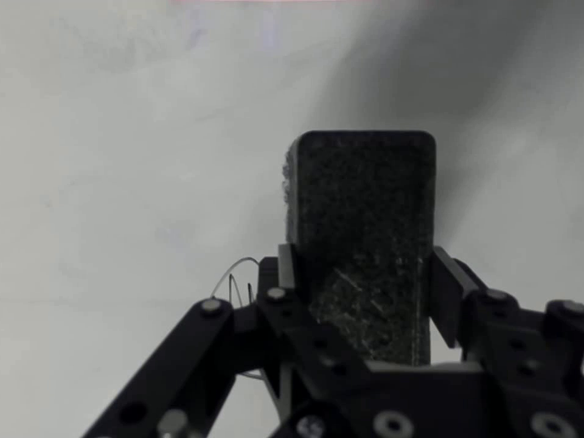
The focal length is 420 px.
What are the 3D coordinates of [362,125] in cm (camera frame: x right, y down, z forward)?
(4.2, -5.6, 25.0)

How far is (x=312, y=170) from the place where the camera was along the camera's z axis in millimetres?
152

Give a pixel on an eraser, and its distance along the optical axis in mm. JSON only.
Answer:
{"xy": [365, 194], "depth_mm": 154}

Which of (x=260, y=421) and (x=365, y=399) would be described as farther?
(x=260, y=421)

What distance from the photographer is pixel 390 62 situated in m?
0.257

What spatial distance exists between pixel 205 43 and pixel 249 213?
10.1 centimetres

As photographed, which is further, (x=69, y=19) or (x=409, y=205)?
(x=69, y=19)

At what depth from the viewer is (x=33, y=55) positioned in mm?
219

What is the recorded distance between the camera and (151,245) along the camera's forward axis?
22.0 centimetres

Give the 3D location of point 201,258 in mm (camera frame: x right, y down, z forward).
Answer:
(-50, 21, 225)

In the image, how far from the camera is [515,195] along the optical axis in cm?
26.5

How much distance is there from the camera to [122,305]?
21.5 cm

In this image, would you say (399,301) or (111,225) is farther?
(111,225)

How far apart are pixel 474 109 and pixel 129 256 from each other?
224mm

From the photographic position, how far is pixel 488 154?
26.4 cm

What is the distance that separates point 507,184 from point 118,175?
0.231 metres

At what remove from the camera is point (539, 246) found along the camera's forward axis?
265 mm
